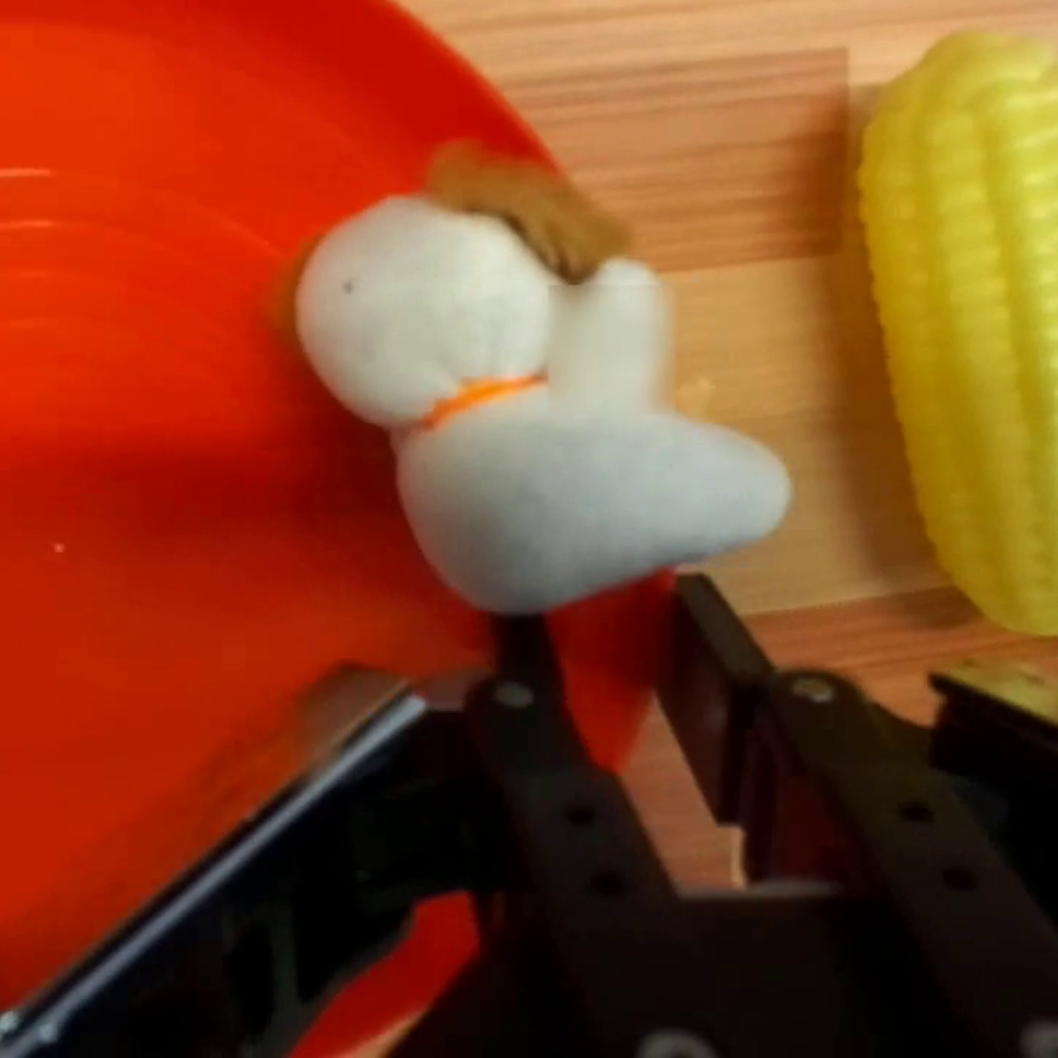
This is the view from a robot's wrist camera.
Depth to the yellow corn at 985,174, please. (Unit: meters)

0.139 m

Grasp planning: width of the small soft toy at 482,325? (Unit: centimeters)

4.4 cm

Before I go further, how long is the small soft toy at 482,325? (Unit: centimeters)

6.2 cm

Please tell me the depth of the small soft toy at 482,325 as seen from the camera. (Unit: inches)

5.6 in

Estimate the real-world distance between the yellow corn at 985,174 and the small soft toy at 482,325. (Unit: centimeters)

6.8 cm

